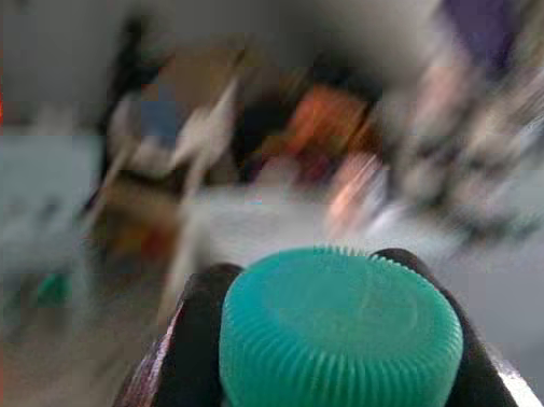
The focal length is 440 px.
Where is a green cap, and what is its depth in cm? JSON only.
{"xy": [342, 342], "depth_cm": 5.7}
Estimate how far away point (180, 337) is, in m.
0.063
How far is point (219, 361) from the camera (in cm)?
6.2
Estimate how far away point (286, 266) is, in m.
0.070
